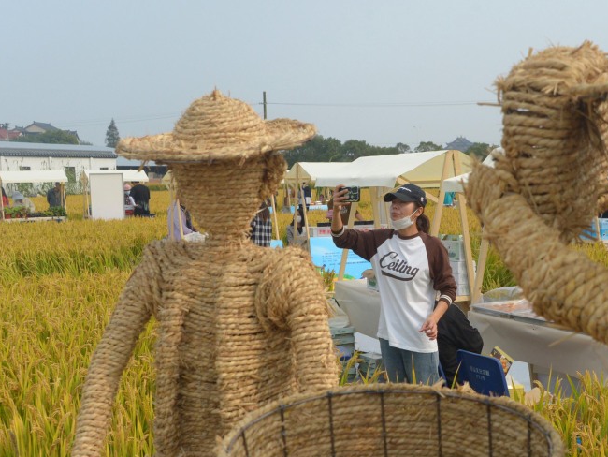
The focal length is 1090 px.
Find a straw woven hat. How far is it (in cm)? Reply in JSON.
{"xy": [218, 133], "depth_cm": 316.1}
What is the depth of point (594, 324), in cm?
204.3
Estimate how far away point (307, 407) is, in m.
2.515
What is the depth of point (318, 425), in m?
2.536
